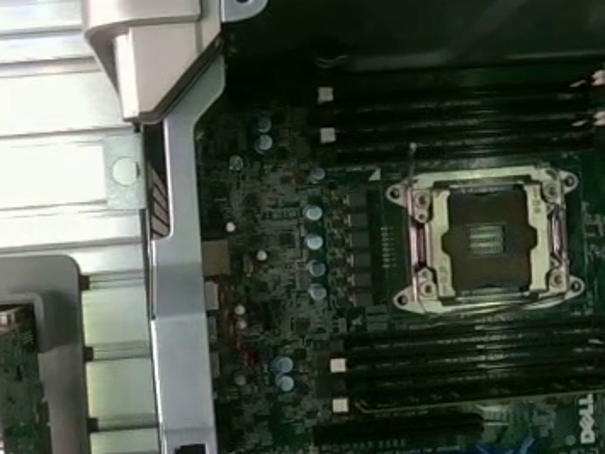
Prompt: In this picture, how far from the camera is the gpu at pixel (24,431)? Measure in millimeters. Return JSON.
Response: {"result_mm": 291}

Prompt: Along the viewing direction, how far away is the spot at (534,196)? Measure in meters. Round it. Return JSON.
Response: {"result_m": 0.37}

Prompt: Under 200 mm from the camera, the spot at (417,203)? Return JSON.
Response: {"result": false}

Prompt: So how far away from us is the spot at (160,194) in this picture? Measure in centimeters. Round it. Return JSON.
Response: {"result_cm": 21}

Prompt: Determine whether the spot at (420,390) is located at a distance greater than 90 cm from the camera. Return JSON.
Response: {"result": false}

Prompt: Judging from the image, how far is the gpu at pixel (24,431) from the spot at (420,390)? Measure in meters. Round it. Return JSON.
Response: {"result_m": 0.20}

